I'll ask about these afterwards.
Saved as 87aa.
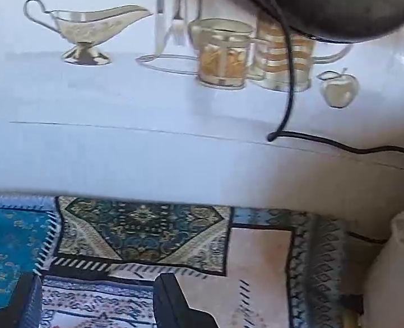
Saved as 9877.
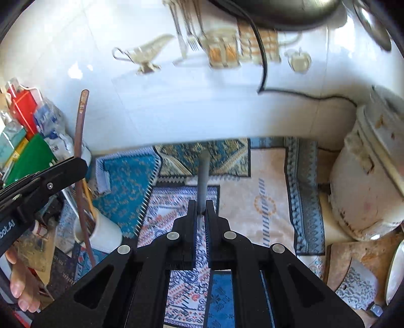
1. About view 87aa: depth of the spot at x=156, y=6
31.7 cm
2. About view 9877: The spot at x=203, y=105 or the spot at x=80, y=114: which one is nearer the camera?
The spot at x=80, y=114
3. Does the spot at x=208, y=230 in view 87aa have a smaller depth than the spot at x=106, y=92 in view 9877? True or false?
False
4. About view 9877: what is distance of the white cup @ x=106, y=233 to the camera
26.4 cm
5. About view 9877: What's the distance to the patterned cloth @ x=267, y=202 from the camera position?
31.1 cm
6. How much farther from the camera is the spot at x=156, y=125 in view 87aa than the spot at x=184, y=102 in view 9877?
9.7 cm
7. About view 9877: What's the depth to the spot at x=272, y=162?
35.0 cm
